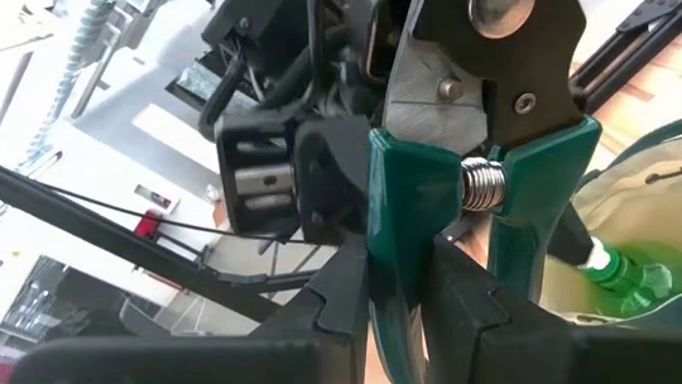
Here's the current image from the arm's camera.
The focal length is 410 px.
Please report the distance between the lens and the green spray bottle located at <620, 274>. (in centimetres)
~31.4 cm
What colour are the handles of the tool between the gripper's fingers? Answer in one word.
Green
Going by depth from the camera, is pixel <296, 10> the nearer one relative to pixel <105, 10>? True or false?
true
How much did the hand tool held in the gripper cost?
The photo can't show that.
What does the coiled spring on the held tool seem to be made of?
The spring seems to be made of shiny metal.
